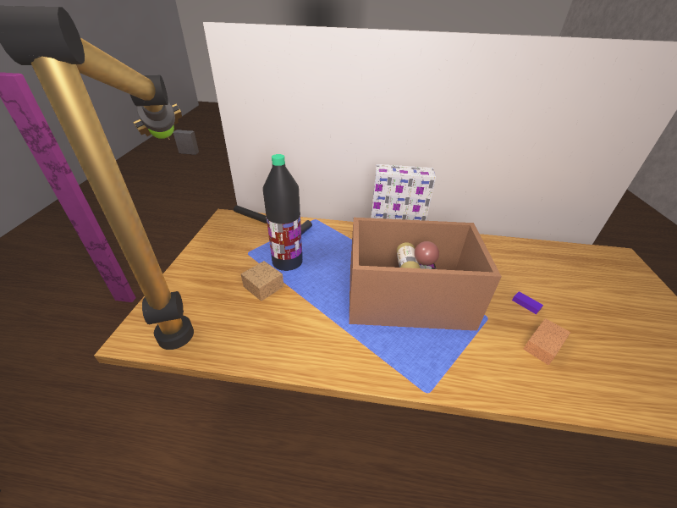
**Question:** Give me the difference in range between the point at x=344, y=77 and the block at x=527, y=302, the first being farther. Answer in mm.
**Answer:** 193

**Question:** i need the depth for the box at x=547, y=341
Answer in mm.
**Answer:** 704

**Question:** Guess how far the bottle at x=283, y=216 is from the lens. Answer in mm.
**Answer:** 803

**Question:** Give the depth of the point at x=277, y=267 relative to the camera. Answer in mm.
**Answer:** 910

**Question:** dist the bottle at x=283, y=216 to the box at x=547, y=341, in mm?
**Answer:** 657

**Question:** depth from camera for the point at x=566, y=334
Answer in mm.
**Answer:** 719

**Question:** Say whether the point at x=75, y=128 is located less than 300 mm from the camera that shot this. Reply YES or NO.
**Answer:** NO

